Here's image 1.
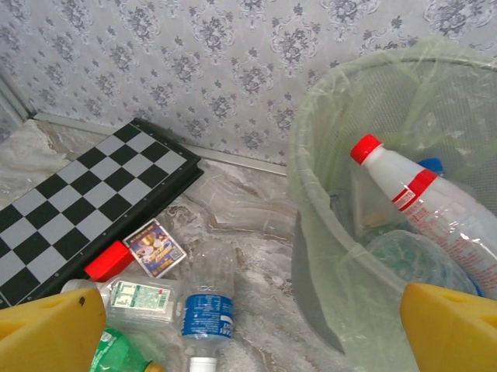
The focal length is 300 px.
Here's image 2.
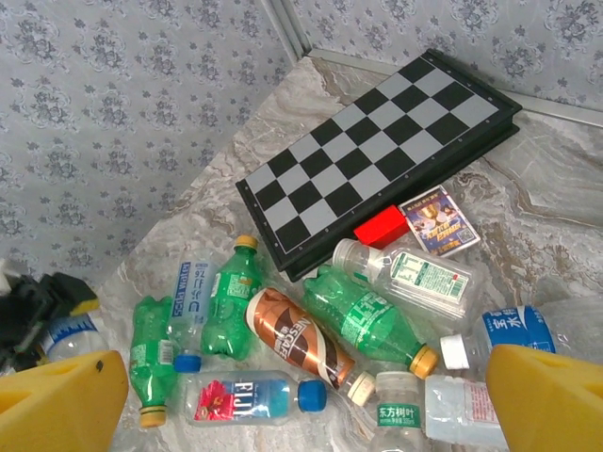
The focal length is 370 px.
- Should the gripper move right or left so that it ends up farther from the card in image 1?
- Right.
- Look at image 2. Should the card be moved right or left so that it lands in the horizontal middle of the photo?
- Left.
